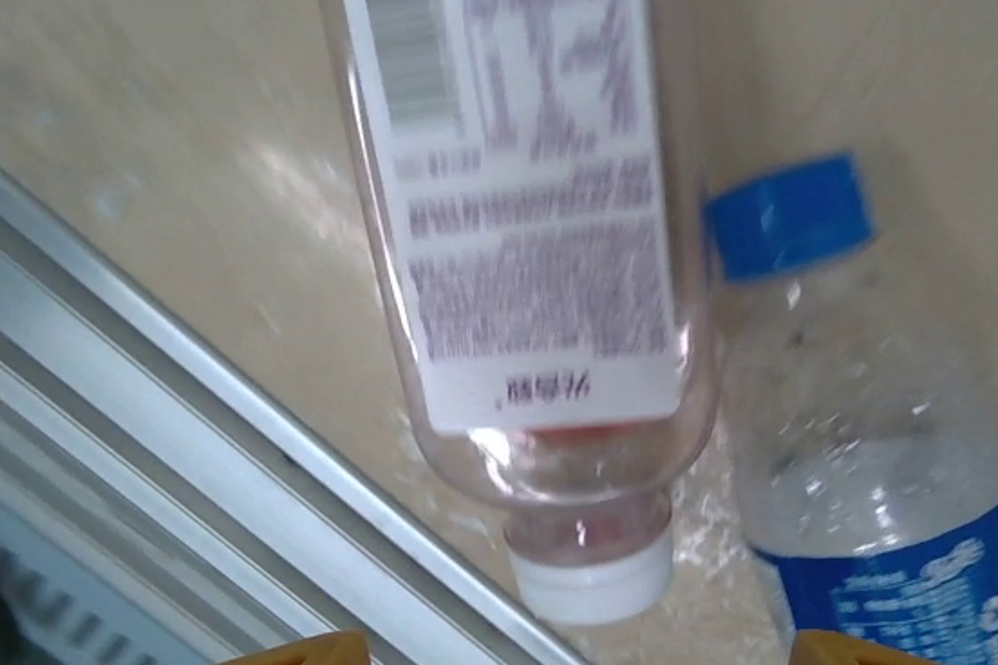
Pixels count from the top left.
Does the blue cap seen at <798, 217> come after or before the image centre in a left-to-right scan? Format: JSON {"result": "after"}
To crop the bottle seen at <877, 488> out of the photo while keeping the blue cap seen at <798, 217>, which edge should you trim from: top or bottom? Format: JSON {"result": "bottom"}
Suppose a fan blew on the blue cap seen at <798, 217> from the side that faces away from the centre of the picture. Which way would it get pushed, left or right? Format: JSON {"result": "left"}
Facing the same way as the lens, would the bottle seen at <877, 488> be off to your right or left? Format: JSON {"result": "right"}
